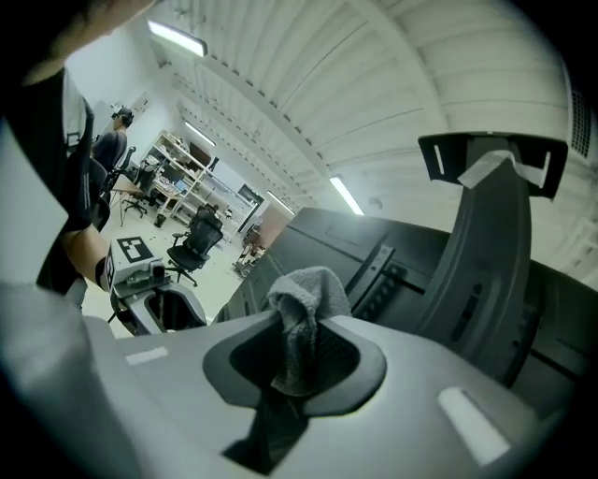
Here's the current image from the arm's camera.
Q: Range to the cloth @ x=304, y=314? Use millimeters.
A: 87 mm
Q: Range to the spot at pixel x=300, y=229? Use millimeters.
A: 509 mm
Q: Range to the spot at pixel x=320, y=203? Use millimeters.
A: 3641 mm
